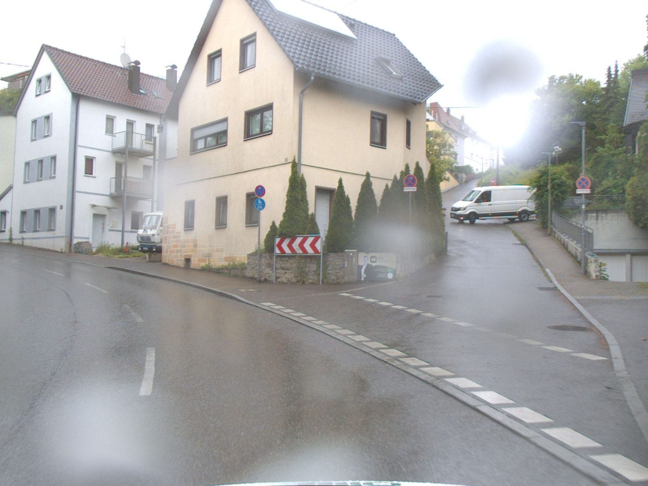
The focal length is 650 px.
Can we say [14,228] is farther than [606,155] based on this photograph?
No

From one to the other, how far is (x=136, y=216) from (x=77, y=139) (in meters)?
5.96

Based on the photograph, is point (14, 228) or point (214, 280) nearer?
point (214, 280)

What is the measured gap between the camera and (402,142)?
1072 inches

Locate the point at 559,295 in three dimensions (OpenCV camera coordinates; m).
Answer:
(5.90, 1.26, 16.50)

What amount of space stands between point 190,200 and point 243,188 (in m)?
4.20

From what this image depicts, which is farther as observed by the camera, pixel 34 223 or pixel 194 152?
pixel 34 223

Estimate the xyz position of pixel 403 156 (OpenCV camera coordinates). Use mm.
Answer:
(3302, -3447, 27240)

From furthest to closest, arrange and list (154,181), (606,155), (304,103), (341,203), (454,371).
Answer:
(606,155) > (154,181) > (304,103) > (341,203) > (454,371)

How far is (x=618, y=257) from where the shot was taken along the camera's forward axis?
37.3 metres

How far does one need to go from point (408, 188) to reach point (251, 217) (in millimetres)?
7204

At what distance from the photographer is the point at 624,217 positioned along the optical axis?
121 feet

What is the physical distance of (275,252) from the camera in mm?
22162

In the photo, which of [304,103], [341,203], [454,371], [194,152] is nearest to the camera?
[454,371]

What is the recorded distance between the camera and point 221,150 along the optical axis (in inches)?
1066

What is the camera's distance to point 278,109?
2418cm

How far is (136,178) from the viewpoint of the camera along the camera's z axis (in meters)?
38.9

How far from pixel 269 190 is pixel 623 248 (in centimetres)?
2271

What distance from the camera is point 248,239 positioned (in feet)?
83.1

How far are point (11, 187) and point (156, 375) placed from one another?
39.8 metres

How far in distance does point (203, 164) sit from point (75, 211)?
1318 centimetres

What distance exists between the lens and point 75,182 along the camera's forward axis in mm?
37651

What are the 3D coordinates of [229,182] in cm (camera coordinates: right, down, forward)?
(-386, -233, 2655)
